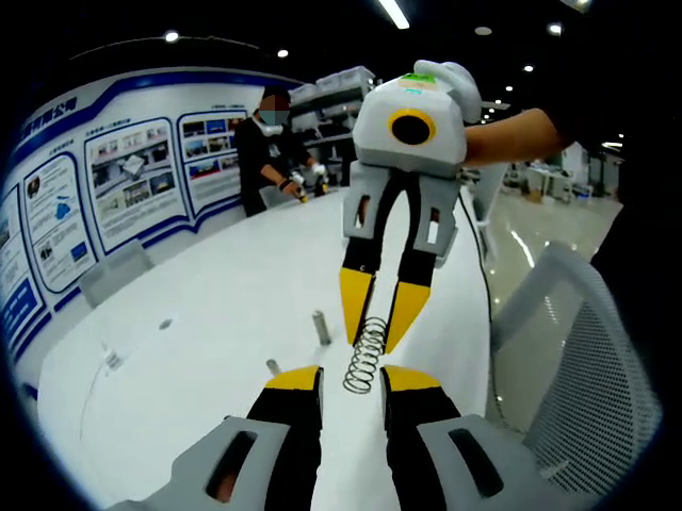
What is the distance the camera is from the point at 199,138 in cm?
170.6

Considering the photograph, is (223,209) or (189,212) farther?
(223,209)

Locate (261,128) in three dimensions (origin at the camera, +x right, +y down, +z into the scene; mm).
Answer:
(-549, -850, 1192)

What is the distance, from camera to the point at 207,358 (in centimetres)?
29.5

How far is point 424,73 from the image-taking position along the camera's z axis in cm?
10.8

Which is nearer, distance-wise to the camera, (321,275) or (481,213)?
(321,275)

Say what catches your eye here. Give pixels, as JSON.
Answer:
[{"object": "held spring", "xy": [364, 357]}]

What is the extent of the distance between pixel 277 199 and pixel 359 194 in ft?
4.723

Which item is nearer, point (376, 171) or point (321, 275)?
point (376, 171)

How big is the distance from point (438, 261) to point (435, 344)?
7.69 inches

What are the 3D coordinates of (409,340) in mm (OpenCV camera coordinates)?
(89, 113, 299)

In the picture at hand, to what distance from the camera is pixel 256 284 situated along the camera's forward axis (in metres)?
0.499

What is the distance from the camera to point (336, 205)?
45.06 inches

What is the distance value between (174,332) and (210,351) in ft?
0.451

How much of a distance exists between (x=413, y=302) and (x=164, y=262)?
107.5 centimetres

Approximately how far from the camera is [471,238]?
0.577m

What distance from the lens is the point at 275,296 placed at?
44.7 cm

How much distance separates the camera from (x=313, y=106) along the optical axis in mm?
2362
